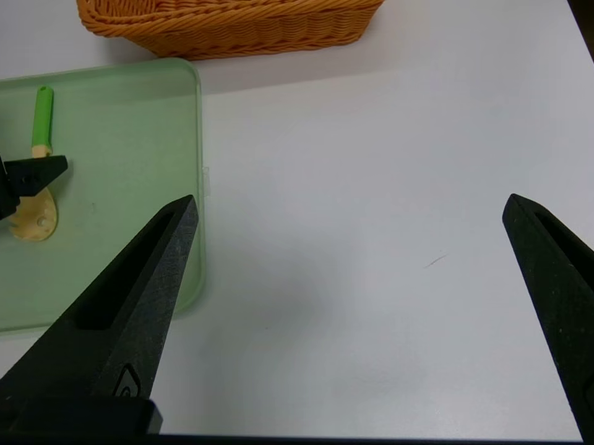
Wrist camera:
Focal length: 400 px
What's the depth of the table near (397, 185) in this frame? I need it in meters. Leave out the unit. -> 0.370
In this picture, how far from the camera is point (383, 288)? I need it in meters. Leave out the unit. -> 0.338
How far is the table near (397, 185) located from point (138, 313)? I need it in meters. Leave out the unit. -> 0.321
